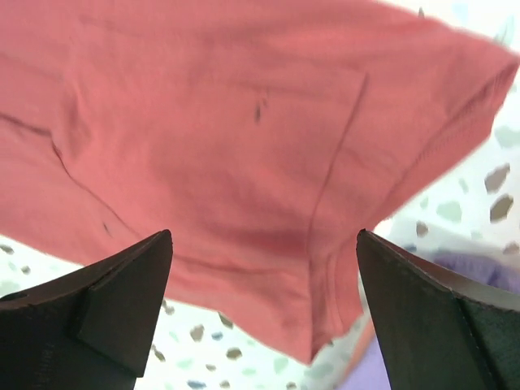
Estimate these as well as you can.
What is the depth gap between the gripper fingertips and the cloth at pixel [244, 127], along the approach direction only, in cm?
10.1 cm
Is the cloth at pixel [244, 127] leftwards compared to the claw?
yes
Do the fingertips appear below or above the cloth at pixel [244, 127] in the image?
below
